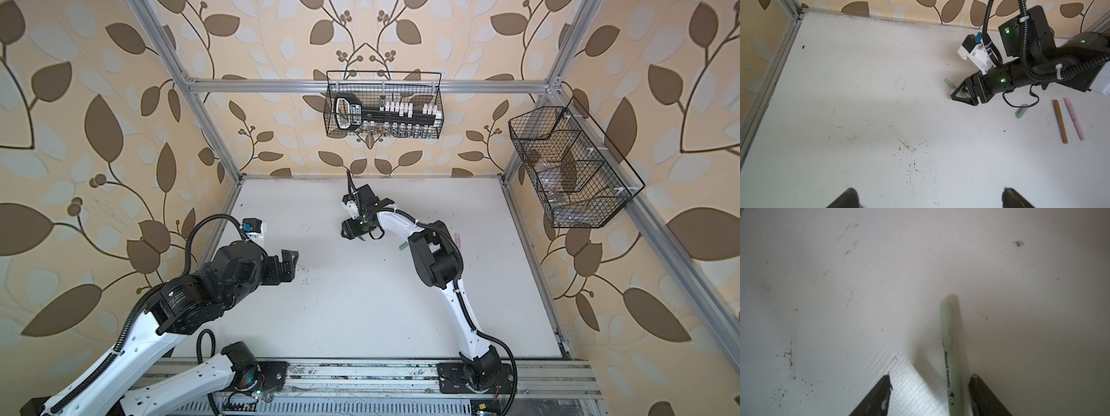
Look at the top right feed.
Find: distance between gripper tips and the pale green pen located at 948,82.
Distance is 38.6 cm.
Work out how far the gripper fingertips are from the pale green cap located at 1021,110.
45.0 cm, roughly.
